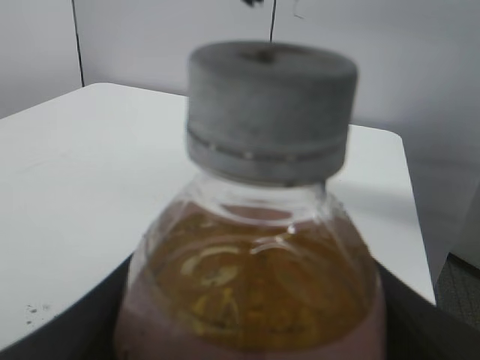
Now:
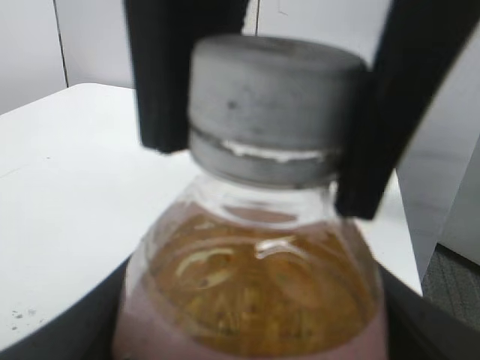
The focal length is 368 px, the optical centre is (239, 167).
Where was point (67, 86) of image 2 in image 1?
[83, 85]
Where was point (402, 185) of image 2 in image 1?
[415, 193]
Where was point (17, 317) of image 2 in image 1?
[32, 312]
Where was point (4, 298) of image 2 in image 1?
[19, 292]
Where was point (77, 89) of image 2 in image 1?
[93, 89]
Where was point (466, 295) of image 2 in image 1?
[477, 307]
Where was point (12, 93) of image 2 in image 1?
[30, 91]
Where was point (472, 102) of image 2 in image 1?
out of view
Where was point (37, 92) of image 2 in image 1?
[54, 91]
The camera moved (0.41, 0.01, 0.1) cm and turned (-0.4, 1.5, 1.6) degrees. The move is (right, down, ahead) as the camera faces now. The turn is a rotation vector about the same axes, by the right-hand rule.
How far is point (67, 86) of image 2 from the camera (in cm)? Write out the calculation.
Same point in image 1: (83, 85)
Lens distortion: small
Corrected for the turn = (83, 85) rotated by (0.4, -1.5, -1.6) degrees = (69, 86)
Parallax in x = 69 − 67 = 2 px, too small to triangulate
Depth by eye ≈ 77.5 cm
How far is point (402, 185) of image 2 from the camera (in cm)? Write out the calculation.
Same point in image 1: (415, 193)
Lens distortion: small
Corrected for the turn = (415, 193) rotated by (0.4, -1.5, -1.6) degrees = (404, 185)
Parallax in x = 404 − 402 = 2 px, too small to triangulate
Depth by eye ≈ 65.4 cm
